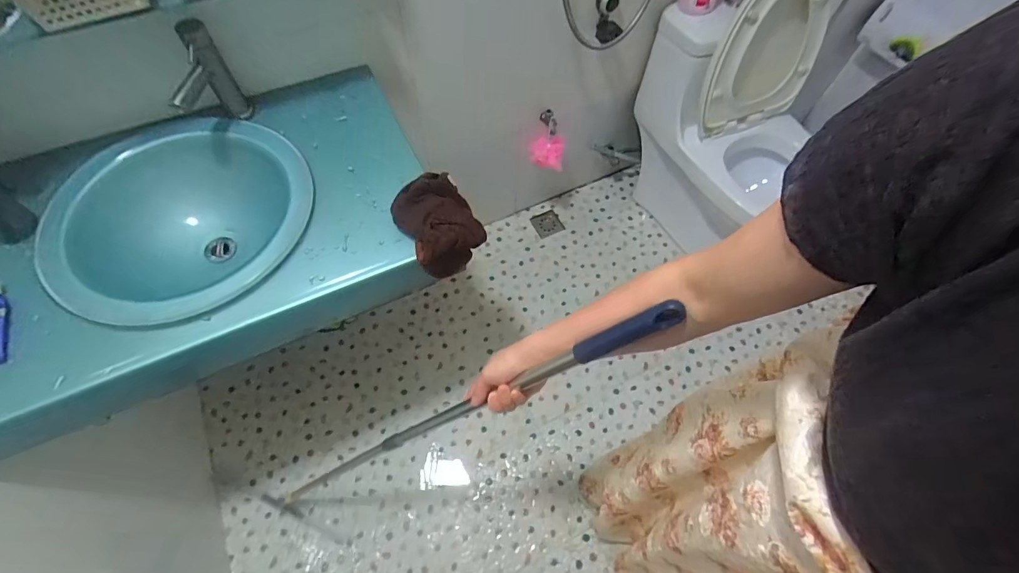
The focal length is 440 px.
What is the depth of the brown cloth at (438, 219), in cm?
78.1
